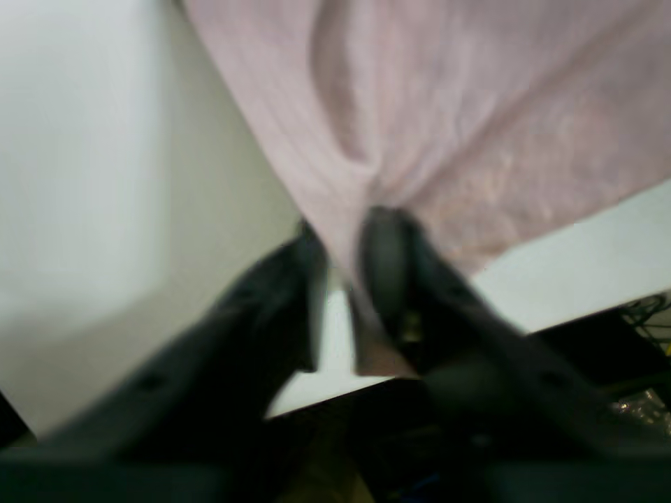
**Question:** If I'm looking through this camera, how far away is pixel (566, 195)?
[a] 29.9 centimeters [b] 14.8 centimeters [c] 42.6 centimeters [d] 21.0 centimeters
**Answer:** b

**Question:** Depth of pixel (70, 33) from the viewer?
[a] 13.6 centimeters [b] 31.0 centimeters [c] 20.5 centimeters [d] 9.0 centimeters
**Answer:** c

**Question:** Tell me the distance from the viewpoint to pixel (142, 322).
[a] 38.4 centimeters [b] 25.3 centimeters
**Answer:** b

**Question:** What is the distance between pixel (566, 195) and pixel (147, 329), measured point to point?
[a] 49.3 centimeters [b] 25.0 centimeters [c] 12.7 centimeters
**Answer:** b

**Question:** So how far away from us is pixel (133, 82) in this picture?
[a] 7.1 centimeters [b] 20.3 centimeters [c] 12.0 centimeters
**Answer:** b

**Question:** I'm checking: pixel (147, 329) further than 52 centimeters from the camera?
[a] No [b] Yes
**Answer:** a

